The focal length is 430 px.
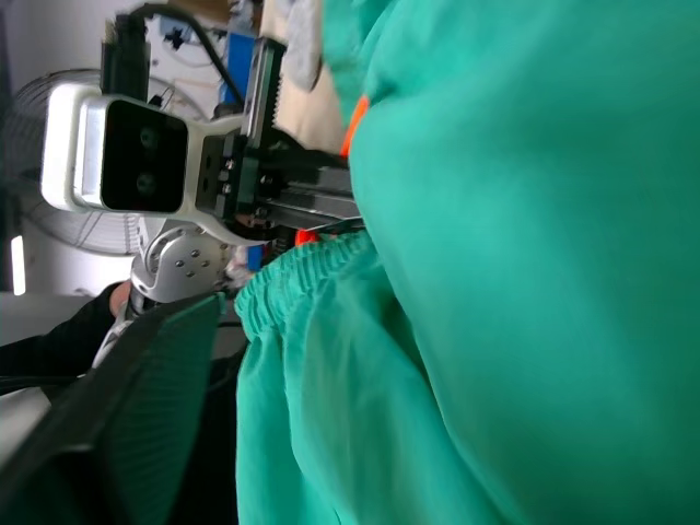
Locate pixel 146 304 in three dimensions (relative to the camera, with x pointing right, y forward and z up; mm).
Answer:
(-144, 301, -33)

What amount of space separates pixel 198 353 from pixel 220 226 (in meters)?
0.11

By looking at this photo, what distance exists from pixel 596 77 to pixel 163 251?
241 mm

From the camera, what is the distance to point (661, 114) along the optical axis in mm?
77

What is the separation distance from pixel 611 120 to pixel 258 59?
13.5cm

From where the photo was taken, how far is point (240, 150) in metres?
0.17

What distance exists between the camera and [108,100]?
0.477 ft

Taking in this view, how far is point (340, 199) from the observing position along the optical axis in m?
0.15

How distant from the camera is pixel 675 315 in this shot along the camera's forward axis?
7.3cm

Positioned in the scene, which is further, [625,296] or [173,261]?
[173,261]

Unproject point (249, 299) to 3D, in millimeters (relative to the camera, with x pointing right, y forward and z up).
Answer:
(-40, 169, -16)

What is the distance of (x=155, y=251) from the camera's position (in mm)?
262

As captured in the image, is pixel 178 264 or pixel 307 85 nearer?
pixel 178 264

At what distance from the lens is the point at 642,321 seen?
7.5cm

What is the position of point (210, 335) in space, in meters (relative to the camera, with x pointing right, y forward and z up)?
(-0.032, 0.098, -0.018)

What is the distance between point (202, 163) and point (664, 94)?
6.26 inches

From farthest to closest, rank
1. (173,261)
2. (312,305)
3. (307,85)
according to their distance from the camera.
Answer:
(307,85) → (173,261) → (312,305)

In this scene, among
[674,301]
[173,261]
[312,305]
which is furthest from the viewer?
[173,261]

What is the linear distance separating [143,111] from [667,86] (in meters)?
0.16

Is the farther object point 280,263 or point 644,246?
point 280,263

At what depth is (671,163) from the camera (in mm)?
76

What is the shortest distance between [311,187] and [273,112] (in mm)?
37

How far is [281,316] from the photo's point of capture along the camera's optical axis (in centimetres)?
15.3
